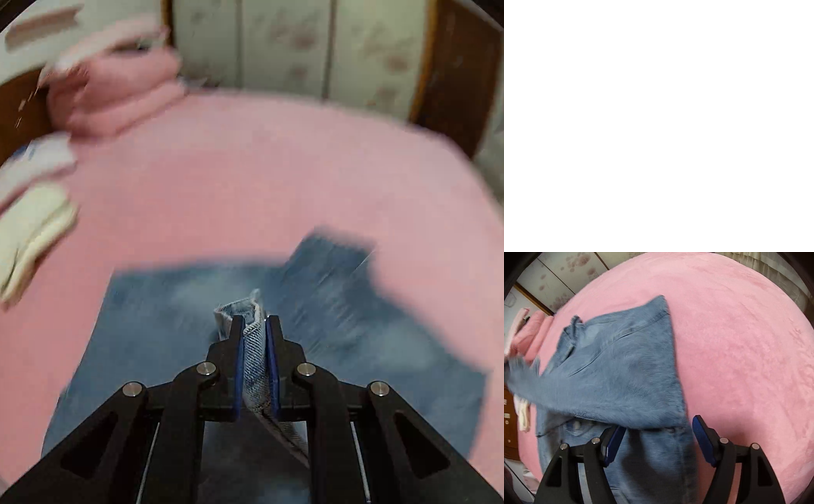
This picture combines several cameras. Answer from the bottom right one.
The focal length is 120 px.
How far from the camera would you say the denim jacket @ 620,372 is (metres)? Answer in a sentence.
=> In camera coordinates, the denim jacket @ 620,372 has a depth of 0.142 m.
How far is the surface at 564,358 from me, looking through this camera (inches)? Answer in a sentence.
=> The surface at 564,358 lies at roughly 9.5 in from the camera.
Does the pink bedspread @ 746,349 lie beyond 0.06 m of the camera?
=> yep
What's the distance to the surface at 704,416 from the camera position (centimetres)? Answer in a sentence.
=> The surface at 704,416 is at a depth of 10.8 cm.
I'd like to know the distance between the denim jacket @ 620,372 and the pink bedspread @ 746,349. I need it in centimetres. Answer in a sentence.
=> The straight-line distance between the denim jacket @ 620,372 and the pink bedspread @ 746,349 is 15.6 cm.
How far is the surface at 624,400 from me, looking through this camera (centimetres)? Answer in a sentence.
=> The surface at 624,400 sits 12.9 cm from the camera.
